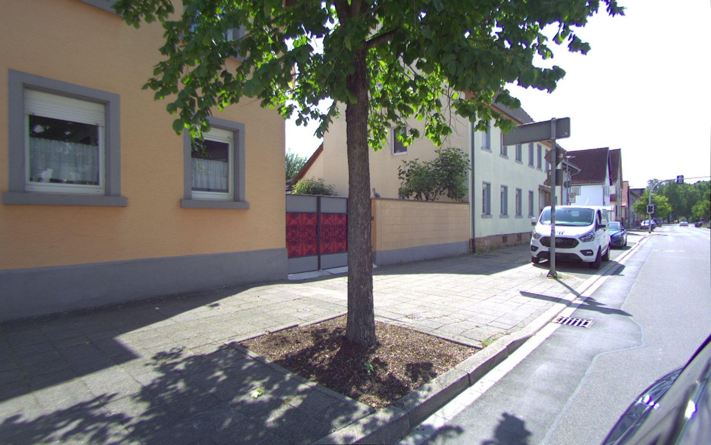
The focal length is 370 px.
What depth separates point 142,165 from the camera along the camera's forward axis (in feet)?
19.4

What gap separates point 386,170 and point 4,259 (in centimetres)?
1534

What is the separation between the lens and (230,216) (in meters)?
7.17

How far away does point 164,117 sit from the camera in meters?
6.18

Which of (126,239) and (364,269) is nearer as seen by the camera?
(126,239)

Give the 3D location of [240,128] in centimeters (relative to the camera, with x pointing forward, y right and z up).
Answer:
(733, -221, 172)

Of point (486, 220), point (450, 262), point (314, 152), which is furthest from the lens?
point (314, 152)

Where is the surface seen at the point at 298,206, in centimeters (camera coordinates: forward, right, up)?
(868, -124, 27)

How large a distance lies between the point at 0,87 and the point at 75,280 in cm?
254

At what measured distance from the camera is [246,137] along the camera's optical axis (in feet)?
24.5

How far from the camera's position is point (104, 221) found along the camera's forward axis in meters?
5.53

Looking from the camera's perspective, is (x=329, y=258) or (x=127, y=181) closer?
(x=127, y=181)

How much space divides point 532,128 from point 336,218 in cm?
580

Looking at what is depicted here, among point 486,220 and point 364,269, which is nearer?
point 364,269

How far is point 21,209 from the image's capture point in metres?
4.79

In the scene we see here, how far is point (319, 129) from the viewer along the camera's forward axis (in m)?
5.37

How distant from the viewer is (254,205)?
24.9 ft

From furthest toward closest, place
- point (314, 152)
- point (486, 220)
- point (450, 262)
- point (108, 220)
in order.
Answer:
1. point (314, 152)
2. point (486, 220)
3. point (450, 262)
4. point (108, 220)

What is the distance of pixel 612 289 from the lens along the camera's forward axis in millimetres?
8082

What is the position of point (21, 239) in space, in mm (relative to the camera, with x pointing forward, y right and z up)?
(4784, -4282, -259)

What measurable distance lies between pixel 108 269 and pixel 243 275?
7.79 ft

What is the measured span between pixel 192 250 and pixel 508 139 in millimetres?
8693

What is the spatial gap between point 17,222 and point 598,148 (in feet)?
190
